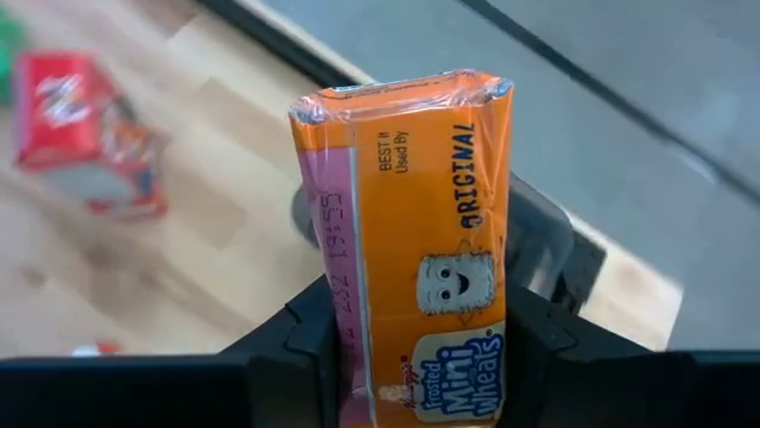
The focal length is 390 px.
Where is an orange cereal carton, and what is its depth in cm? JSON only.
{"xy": [401, 142], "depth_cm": 6.6}
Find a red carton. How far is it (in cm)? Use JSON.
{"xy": [88, 148], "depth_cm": 21.6}
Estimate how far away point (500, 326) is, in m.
0.071
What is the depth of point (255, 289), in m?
0.336
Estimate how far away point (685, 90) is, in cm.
162.0
